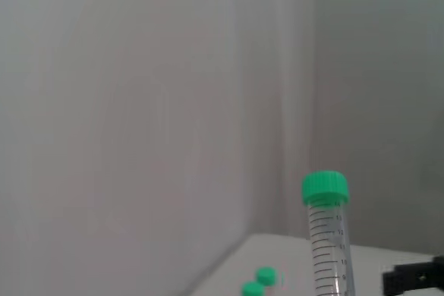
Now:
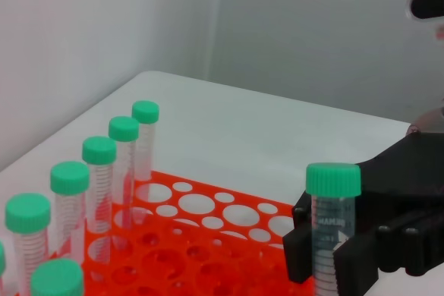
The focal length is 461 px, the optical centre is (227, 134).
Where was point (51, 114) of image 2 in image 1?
[185, 283]
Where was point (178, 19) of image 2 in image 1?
[276, 187]
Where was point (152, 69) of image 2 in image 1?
[259, 233]
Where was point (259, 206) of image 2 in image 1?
out of view
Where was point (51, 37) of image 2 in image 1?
[185, 221]
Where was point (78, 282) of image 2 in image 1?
out of view
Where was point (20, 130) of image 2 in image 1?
out of view
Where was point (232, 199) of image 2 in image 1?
out of view
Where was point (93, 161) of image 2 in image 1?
out of view
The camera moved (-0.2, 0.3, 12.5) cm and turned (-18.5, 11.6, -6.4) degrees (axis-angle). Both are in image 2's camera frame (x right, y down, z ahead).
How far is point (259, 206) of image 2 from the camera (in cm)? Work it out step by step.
In image 1: out of view, so can't triangulate
Depth by eye ≈ 40.5 cm
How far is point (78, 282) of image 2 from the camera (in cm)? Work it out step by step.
In image 1: out of view, so can't triangulate
Depth by eye ≈ 19.6 cm
